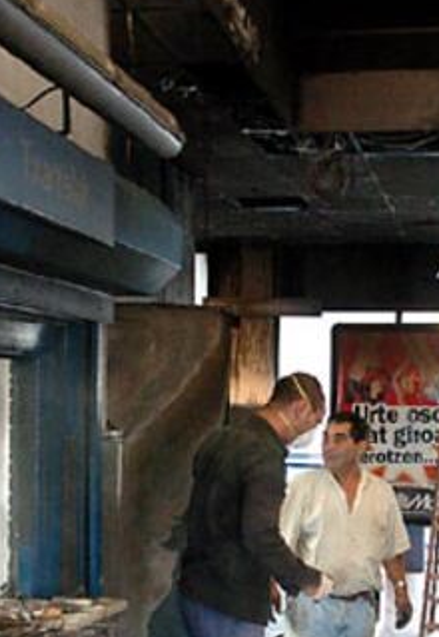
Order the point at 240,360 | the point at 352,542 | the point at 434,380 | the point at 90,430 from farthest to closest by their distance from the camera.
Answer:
the point at 240,360
the point at 434,380
the point at 352,542
the point at 90,430

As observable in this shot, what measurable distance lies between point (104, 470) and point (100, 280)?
2.10 feet

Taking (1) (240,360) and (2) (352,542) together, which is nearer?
(2) (352,542)

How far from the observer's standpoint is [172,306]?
390cm

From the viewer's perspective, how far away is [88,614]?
86.9 inches

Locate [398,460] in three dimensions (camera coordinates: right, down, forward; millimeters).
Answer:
(1312, 1039, 6643)

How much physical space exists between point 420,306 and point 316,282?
0.97 meters

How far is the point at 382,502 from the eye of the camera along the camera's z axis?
143 inches

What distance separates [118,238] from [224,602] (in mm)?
1278

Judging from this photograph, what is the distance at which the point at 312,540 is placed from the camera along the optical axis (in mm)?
3565

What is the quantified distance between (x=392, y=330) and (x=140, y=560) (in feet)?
13.3

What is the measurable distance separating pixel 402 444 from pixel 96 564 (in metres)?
4.50

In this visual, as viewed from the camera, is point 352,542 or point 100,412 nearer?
point 100,412

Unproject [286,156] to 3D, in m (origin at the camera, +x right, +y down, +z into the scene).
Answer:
(0.38, -0.89, 5.24)

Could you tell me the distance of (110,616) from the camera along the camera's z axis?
231cm

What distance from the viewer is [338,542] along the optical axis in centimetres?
352

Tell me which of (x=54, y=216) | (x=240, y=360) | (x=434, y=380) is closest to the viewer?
(x=54, y=216)

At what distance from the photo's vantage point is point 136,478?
3.70 m

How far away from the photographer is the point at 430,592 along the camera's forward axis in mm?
4721

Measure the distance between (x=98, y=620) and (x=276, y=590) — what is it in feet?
5.97

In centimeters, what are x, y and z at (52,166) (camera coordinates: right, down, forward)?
(-30, -27, 173)

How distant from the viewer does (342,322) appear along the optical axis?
26.1ft

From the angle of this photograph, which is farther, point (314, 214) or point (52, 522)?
point (314, 214)
